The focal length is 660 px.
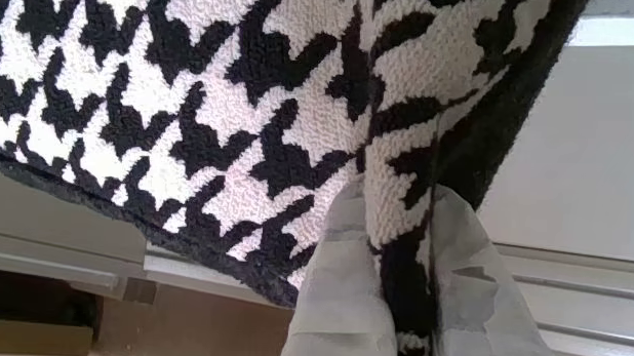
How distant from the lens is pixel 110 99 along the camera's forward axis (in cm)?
17.0

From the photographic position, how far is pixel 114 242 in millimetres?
796

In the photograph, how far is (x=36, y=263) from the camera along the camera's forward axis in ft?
2.336

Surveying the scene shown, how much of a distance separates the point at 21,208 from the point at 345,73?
2.056 ft

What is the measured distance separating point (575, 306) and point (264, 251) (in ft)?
1.552

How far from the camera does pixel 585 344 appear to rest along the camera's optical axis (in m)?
0.549

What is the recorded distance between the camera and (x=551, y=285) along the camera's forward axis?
0.574m

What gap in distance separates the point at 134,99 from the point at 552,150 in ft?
1.679

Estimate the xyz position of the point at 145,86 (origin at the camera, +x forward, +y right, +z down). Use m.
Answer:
(0.164, -0.043, -0.022)

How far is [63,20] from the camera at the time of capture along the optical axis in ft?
0.563

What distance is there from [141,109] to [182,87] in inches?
0.57

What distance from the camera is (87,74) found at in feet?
0.564

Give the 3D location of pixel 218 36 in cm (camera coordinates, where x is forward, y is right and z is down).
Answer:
(15.2, -2.3, -3.2)

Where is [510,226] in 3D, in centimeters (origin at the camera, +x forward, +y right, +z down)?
(60.6, 17.6, 4.5)

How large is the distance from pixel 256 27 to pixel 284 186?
0.118 ft

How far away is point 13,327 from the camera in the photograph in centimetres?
84.4

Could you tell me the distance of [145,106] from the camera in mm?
166
